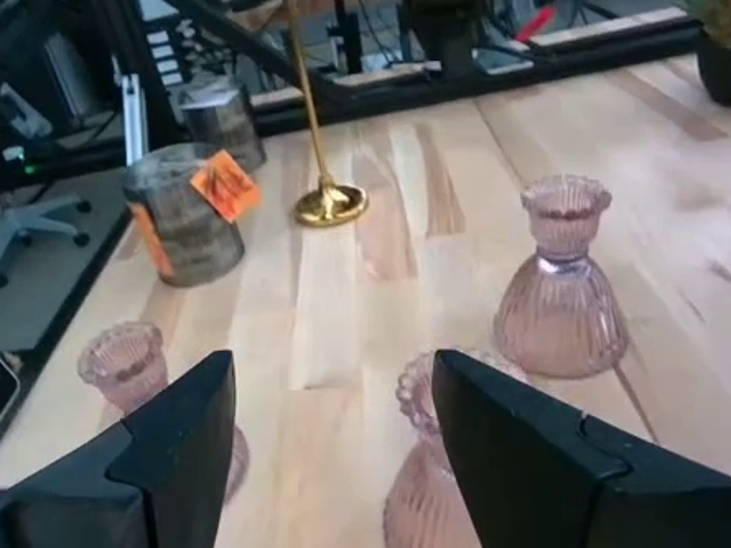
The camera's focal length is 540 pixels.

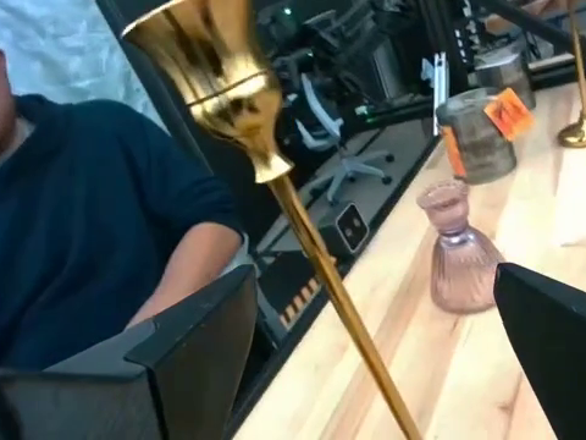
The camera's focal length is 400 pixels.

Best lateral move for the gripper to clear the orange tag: left.
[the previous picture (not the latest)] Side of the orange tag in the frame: left.
